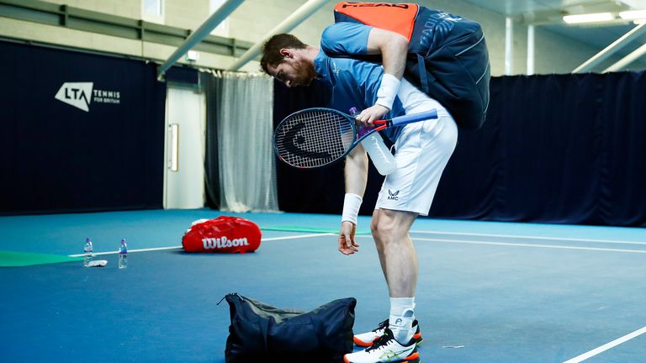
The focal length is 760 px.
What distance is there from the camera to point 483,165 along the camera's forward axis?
11484 millimetres

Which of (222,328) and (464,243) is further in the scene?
(464,243)

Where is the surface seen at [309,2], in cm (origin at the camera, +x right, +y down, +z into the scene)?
(-22, -278, 1173)

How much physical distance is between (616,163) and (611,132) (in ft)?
1.45

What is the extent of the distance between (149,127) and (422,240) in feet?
21.7

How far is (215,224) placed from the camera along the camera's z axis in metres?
6.59

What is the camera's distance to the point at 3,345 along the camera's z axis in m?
3.06

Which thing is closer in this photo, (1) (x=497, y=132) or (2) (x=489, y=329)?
(2) (x=489, y=329)

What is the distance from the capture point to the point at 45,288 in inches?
177

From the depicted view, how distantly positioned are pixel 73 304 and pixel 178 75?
9.55 meters

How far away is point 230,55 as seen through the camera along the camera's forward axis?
540 inches

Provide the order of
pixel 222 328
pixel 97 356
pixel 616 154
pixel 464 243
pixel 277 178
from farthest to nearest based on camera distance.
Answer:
pixel 277 178
pixel 616 154
pixel 464 243
pixel 222 328
pixel 97 356

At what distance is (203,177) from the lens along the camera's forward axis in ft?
45.2

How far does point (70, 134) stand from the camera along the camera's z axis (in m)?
11.8

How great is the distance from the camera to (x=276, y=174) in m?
13.1

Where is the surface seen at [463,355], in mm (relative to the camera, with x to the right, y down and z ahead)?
(558, 692, 3018)

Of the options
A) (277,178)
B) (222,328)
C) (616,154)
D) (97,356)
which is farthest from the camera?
(277,178)

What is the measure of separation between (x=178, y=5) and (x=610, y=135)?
7224 mm

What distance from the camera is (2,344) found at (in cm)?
309

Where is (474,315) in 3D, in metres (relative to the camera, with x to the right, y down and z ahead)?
(0.77, 0.68, 3.85)

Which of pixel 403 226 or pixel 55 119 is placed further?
pixel 55 119

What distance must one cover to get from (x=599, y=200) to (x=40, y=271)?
8052mm

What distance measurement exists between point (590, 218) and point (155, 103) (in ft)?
24.1
